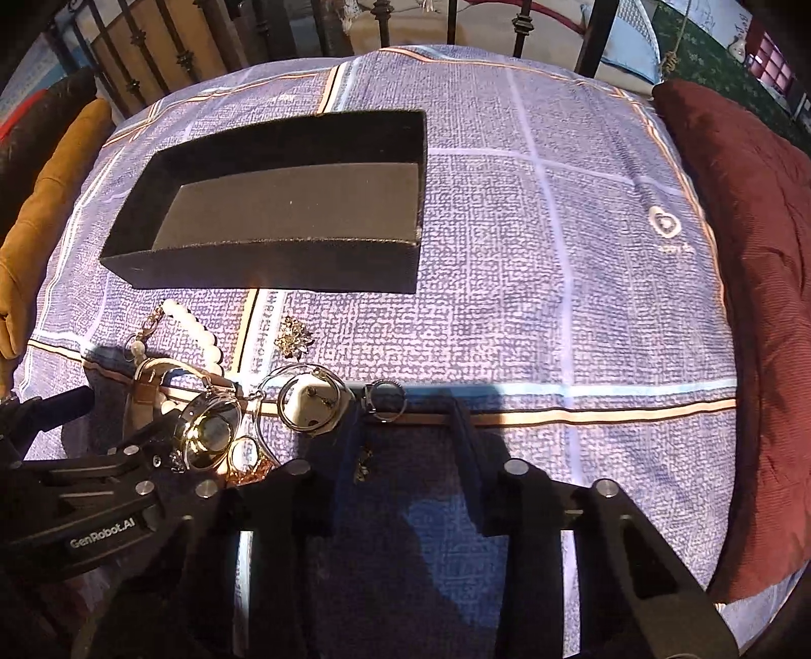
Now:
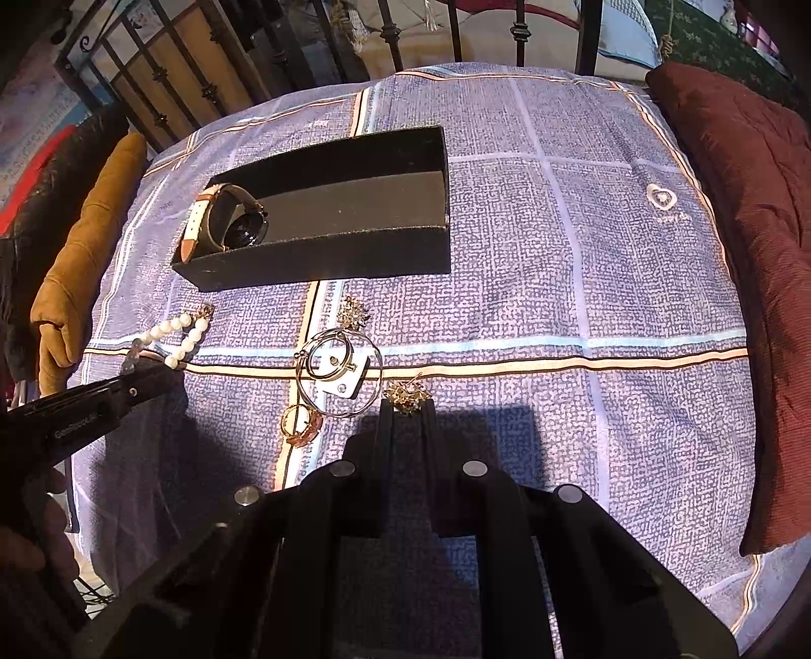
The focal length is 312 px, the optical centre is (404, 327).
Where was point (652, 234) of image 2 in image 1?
[652, 264]
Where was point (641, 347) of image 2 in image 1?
[629, 397]
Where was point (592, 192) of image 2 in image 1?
[590, 207]
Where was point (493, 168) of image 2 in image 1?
[478, 166]
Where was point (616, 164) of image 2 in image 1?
[617, 178]
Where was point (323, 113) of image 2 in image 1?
[291, 87]
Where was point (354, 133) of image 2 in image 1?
[321, 110]
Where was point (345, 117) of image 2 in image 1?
[315, 93]
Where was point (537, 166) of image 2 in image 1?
[529, 169]
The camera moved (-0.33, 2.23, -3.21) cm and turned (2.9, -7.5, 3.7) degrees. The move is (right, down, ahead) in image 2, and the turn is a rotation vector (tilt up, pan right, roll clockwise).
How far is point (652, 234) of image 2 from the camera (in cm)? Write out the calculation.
In image 1: (652, 264)
Lens distortion: too large to triangulate
Depth by eye ≈ 15.8 cm
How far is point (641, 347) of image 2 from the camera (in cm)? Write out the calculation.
In image 1: (629, 397)
Lens distortion: too large to triangulate
Depth by eye ≈ 14.0 cm
